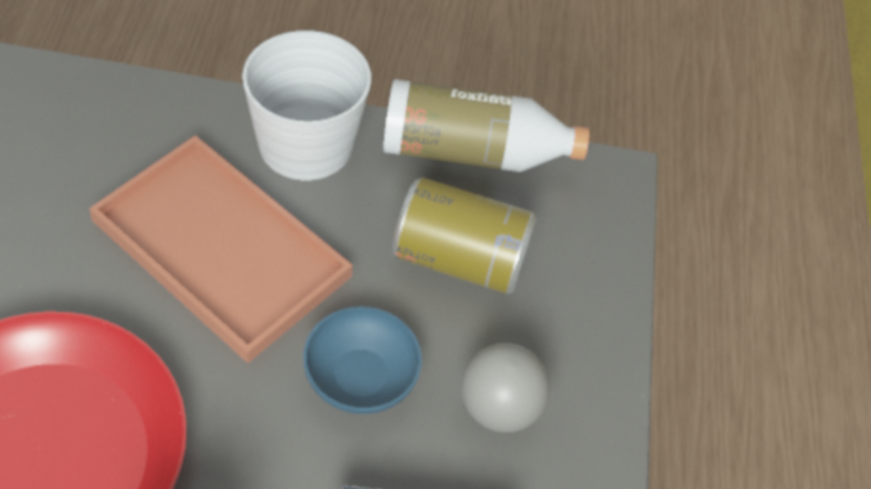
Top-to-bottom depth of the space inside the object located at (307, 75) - 87mm
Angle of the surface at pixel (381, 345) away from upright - 63°
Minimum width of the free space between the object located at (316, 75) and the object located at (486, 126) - 22mm
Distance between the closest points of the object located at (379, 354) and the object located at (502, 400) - 34mm
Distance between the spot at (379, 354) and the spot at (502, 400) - 128mm
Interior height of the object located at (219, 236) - 13mm
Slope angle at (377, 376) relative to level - 1°
